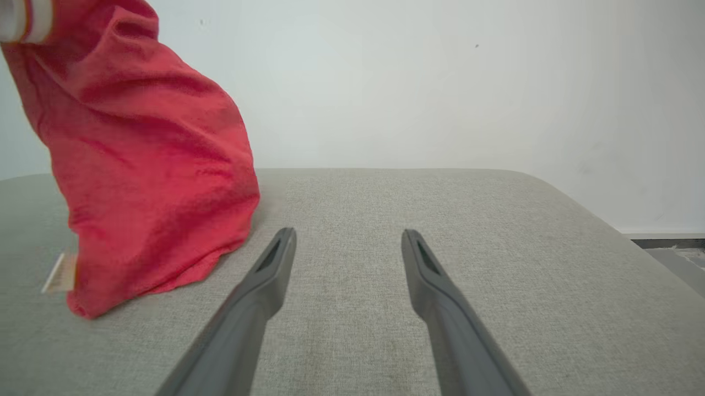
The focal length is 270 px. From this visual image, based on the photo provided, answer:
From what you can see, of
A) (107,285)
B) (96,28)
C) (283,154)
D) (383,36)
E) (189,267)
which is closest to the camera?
(96,28)

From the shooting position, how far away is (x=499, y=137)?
2.138ft

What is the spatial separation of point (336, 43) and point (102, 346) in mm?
575

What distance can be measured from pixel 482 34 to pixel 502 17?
47 millimetres

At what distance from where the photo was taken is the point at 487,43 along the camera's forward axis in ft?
1.819

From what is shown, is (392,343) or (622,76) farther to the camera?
(622,76)

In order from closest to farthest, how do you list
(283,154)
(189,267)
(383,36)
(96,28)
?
(96,28) < (189,267) < (383,36) < (283,154)

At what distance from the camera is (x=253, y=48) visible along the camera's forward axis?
556 mm

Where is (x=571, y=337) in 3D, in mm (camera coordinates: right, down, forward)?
(161, 102, 192)

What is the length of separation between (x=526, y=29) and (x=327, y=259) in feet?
2.049

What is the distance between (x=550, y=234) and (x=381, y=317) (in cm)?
22.8

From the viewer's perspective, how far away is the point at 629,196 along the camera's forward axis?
738 millimetres

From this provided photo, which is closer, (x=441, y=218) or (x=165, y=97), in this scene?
(x=165, y=97)

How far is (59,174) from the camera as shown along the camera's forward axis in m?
0.193

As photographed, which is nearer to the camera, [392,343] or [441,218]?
[392,343]

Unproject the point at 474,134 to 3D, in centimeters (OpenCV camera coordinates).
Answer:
(29.6, -14.9, 64.7)

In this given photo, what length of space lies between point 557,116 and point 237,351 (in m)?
0.794

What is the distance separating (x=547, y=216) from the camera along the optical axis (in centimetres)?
33.8

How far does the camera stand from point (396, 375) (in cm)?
17.2

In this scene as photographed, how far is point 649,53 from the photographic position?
1.834ft

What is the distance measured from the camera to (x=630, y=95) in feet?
1.982

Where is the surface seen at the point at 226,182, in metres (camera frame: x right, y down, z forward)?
(-0.106, -0.013, 0.234)

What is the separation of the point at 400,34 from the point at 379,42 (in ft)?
0.145
